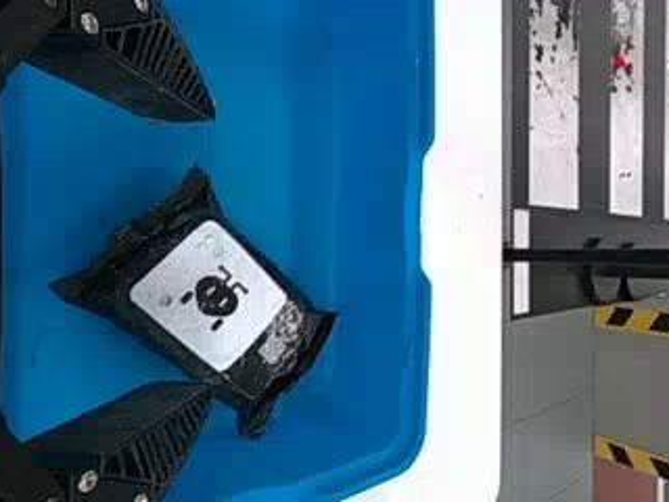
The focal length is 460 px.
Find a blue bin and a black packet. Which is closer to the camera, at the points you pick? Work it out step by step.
Blue bin: at (310, 149), depth ≈ 31.1 cm
Black packet: at (180, 283), depth ≈ 22.5 cm
Compare the depths: 22.5 < 31.1
Closer: black packet
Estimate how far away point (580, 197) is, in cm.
209.1
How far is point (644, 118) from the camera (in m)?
2.568
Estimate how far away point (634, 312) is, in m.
2.048
